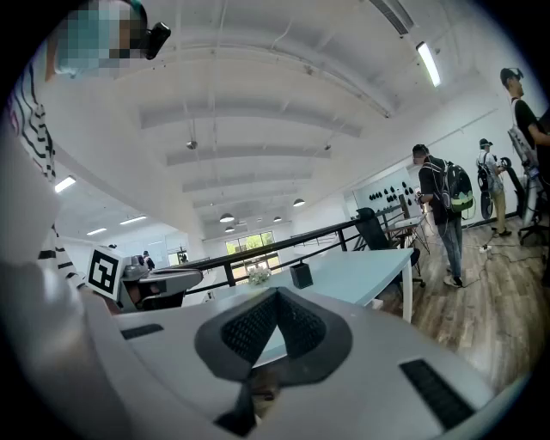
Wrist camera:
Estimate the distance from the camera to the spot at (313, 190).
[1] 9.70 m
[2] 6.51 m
[2] 6.51 m

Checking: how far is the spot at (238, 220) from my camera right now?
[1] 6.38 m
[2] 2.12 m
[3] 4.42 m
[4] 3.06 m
[1] 6.38 m

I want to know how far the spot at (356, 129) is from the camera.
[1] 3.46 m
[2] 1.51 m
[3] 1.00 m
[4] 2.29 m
[1] 3.46 m

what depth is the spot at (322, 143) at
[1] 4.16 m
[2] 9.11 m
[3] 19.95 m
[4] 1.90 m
[1] 4.16 m

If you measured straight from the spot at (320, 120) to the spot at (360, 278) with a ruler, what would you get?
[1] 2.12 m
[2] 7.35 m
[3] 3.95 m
[3] 3.95 m

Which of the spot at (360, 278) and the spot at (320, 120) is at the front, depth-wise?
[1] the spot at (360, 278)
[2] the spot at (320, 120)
[1] the spot at (360, 278)

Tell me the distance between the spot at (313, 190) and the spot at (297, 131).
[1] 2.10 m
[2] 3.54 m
[2] 3.54 m

